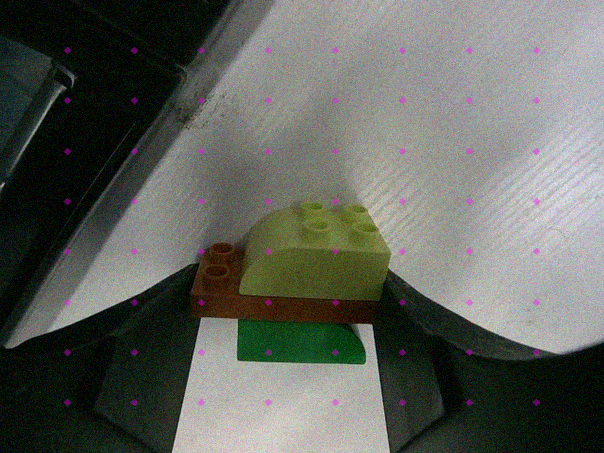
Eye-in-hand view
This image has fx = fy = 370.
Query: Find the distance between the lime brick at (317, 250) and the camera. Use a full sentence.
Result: From the lens, the lime brick at (317, 250) is about 11.2 centimeters away.
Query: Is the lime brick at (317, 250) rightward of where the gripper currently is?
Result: Yep
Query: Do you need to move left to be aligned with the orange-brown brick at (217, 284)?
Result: Yep
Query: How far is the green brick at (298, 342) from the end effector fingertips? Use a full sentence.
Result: The straight-line distance between the gripper tips and the green brick at (298, 342) is 3.1 centimeters.
